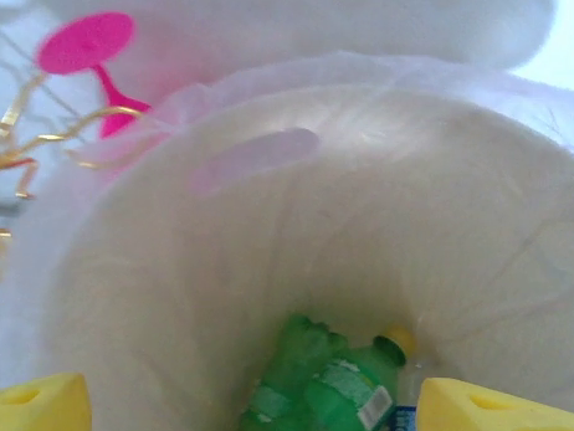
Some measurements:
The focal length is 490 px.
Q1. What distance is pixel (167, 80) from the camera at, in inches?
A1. It's 17.0 in away.

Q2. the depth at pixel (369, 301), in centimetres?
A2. Looks like 42.5 cm.

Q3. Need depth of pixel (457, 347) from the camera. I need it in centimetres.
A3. It's 37.7 cm away.

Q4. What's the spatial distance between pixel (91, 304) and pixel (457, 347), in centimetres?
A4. Best guess: 27.0 cm.

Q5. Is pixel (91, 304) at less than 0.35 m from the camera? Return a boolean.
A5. True

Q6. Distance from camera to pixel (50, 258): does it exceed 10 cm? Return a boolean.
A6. True

